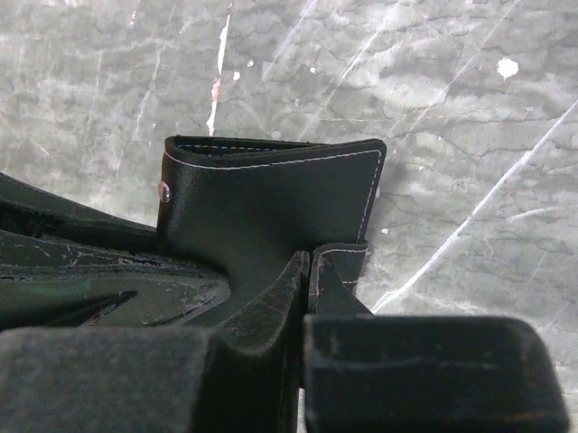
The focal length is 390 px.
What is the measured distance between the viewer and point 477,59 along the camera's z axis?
13.9cm

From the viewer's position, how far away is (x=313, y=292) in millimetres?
104

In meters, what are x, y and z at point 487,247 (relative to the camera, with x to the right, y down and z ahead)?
(0.083, 0.013, 0.155)

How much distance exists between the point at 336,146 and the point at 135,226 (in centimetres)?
7.1

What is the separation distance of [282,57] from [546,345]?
167mm

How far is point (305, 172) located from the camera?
0.130 m

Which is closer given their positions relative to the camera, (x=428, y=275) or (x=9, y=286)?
(x=9, y=286)

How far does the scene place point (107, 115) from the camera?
0.210 m

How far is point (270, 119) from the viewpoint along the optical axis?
0.581ft

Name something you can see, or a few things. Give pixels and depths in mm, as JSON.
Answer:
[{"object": "wallet", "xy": [275, 198], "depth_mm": 132}]

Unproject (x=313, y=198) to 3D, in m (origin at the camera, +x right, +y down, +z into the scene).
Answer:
(0.009, -0.006, 0.138)

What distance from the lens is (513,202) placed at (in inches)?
5.78

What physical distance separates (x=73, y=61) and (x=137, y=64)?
0.129 feet

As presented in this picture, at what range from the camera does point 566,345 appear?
0.152m

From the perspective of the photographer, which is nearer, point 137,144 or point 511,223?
point 511,223

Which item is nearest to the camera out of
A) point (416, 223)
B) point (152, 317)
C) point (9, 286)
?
point (9, 286)

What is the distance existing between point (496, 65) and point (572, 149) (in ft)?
0.138

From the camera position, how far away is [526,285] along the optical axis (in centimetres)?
15.3
